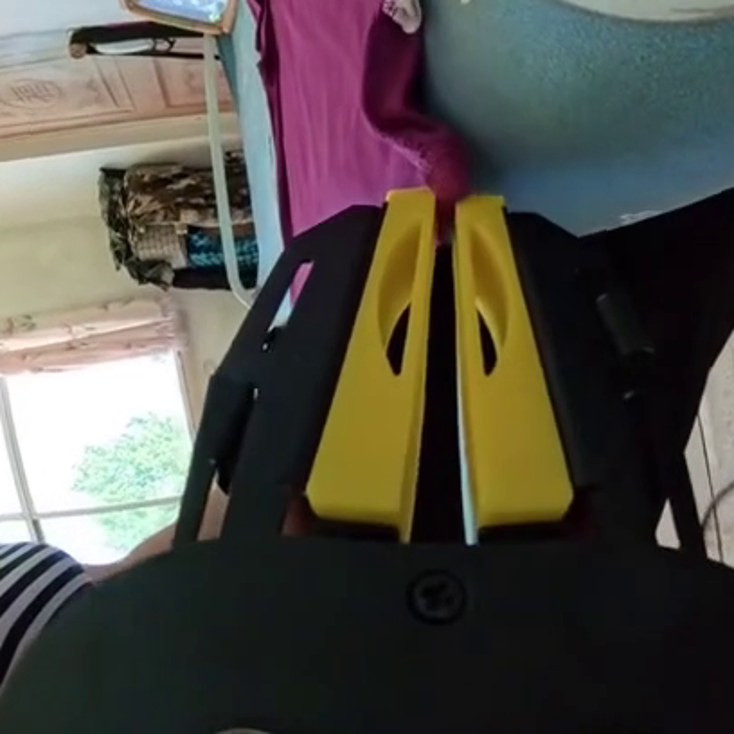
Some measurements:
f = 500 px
foreground pick, point (321, 155) vs point (44, 98) - Point (321, 155).
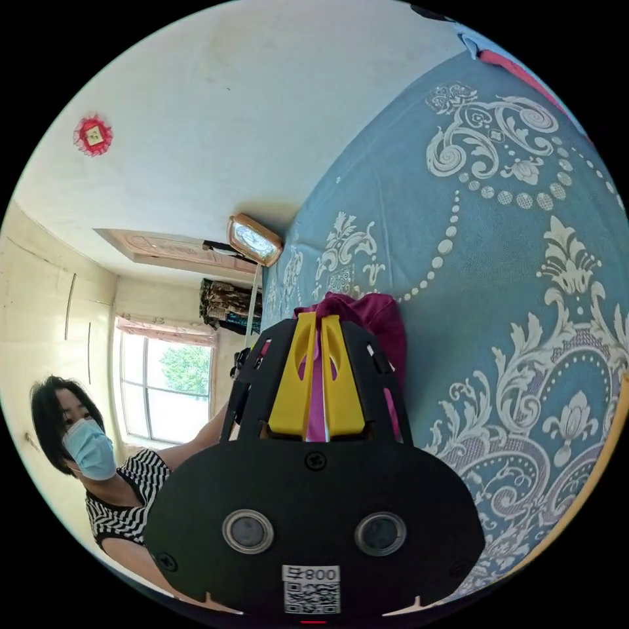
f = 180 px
foreground pick, point (199, 301) vs point (348, 286) - Point (348, 286).
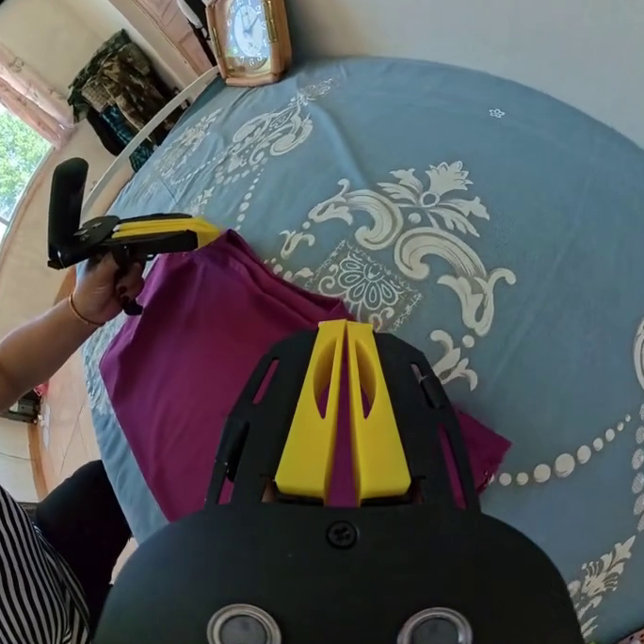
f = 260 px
foreground pick, point (555, 416) vs point (290, 167) - Point (555, 416).
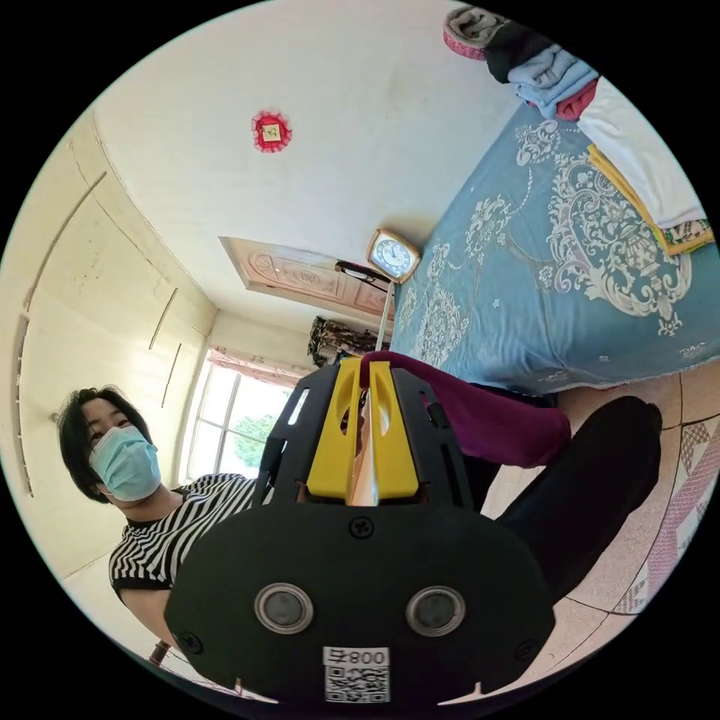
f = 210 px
foreground pick, point (386, 229) vs point (348, 280) - Point (386, 229).
